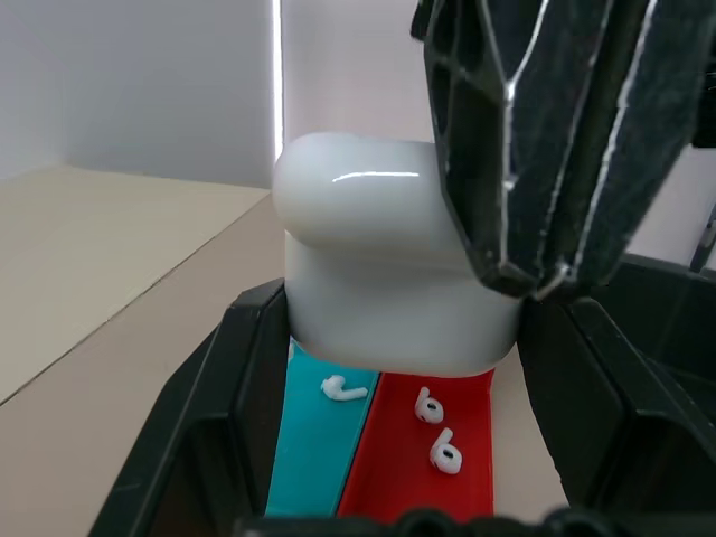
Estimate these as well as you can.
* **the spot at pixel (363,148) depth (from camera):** 0.073 meters.
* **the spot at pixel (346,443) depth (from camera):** 0.272 meters.
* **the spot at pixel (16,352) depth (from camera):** 0.345 meters.
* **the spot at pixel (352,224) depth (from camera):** 0.071 meters.
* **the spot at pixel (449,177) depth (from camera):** 0.062 meters.
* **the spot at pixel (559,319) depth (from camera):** 0.075 meters.
